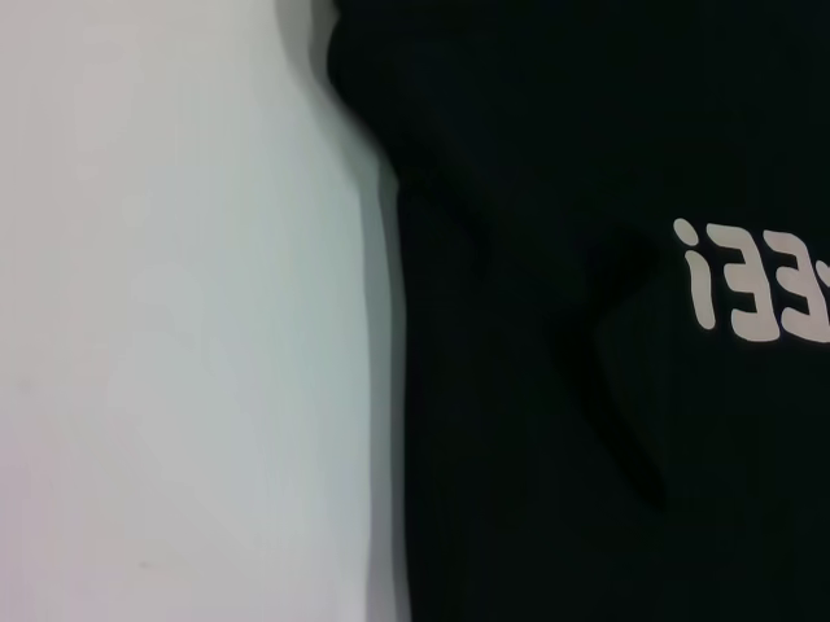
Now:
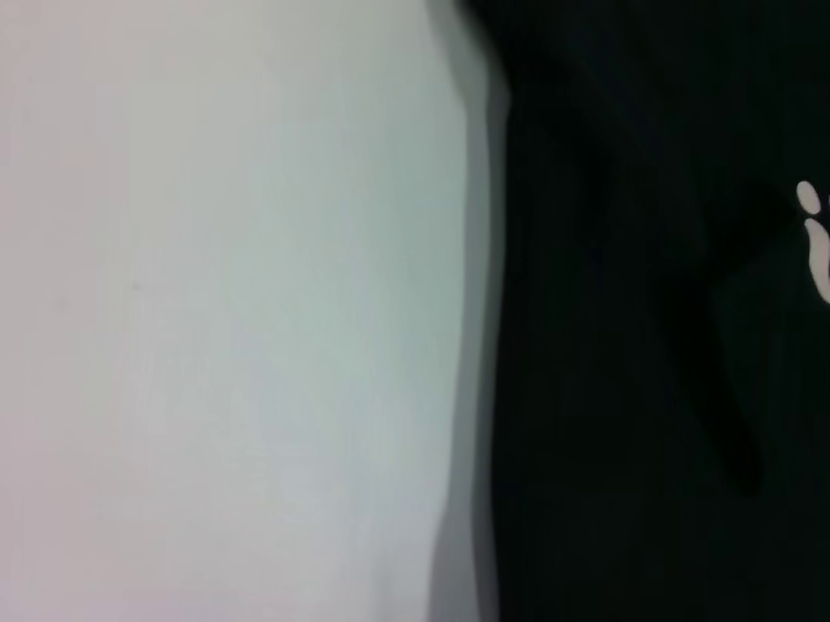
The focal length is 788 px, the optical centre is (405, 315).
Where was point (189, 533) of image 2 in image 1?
out of view
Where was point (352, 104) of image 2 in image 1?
[340, 362]
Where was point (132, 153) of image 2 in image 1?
[146, 434]
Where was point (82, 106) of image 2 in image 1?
[103, 397]
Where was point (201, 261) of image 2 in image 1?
[204, 528]
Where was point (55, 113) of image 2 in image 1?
[79, 407]
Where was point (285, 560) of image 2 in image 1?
out of view
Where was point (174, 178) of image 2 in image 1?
[182, 452]
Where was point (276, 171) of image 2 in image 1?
[273, 434]
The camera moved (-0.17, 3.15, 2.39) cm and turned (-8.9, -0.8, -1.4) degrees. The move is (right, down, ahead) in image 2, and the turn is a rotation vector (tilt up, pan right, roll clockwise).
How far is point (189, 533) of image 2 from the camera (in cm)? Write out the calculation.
In image 1: out of view, so can't triangulate
Estimated depth ≈ 15.9 cm
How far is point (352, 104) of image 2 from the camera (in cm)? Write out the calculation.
In image 1: (340, 362)
Lens distortion: small
Corrected for the turn = (340, 362) rotated by (8.9, 0.8, 1.4) degrees = (351, 238)
Shift in y = 238 - 104 = 134 px
Pixels from centre = 238 - 315 = -77 px
Depth = (focal length × move down - pixels from centre × move ahead) / shift = (788 × 3.15 - (-77) × 2.39) / 134 = (2482.2 - (-184.03)) / 134 = 2666.23 / 134 = 19.9 cm
